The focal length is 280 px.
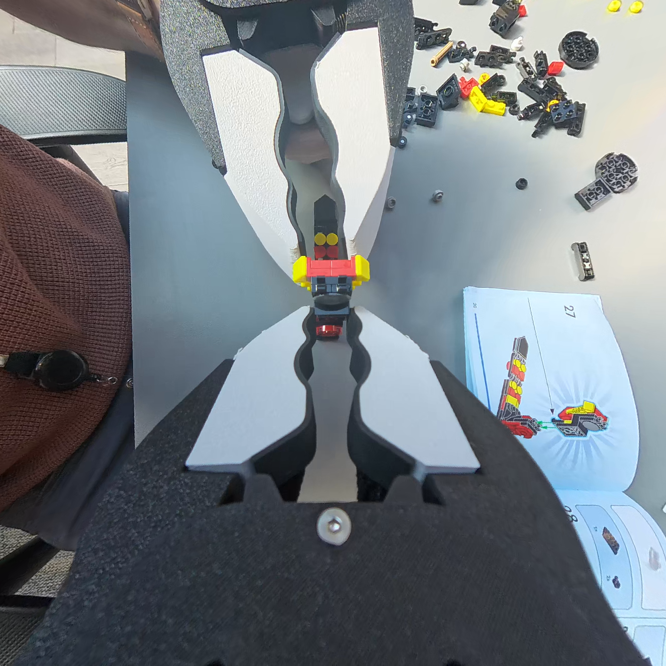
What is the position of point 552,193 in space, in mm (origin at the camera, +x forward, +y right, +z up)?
(218, 171, 109)

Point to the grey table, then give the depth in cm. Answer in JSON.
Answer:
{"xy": [216, 252], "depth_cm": 20.0}

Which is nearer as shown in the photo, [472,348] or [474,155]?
[472,348]

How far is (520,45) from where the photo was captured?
233mm

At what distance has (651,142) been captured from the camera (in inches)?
8.99

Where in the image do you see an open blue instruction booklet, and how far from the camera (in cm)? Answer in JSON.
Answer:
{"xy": [540, 378], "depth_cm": 18.1}

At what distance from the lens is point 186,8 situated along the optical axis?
10.2 cm

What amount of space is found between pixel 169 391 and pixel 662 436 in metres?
0.337

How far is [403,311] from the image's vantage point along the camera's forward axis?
0.654ft

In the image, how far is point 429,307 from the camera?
0.658 feet

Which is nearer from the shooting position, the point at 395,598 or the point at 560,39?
the point at 395,598

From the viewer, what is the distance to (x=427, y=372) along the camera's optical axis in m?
0.089

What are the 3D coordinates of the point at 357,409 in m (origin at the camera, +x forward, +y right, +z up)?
(0.076, 0.007, -0.021)

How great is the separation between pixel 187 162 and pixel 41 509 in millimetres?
342

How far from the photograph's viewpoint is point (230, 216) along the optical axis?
205mm

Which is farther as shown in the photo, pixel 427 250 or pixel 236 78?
pixel 427 250

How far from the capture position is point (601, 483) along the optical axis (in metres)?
0.181

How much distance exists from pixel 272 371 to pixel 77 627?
0.060 metres

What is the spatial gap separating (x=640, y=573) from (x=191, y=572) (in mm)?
245
